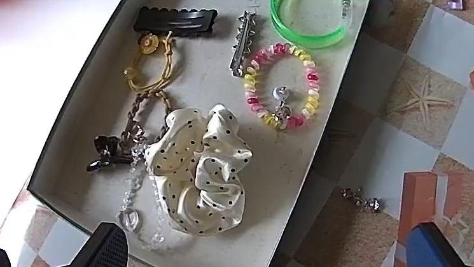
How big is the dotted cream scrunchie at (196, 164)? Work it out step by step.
Physical span: about 9.3 cm
Opposite edges: (188, 108), (215, 233)
Apparent span = sqrt((215 - 188)^2 + (233 - 108)^2) = 128 px
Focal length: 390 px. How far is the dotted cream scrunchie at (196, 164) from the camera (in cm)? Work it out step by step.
Depth = focal length * physical span / apparent span = 390 * 9.3 / 128 = 28.3 cm
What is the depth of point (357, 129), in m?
0.307
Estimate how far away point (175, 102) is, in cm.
32.3
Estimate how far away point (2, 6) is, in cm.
115.0
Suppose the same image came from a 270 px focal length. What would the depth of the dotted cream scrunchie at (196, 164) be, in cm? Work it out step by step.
Depth = focal length * physical span / apparent span = 270 * 9.3 / 128 = 19.6 cm
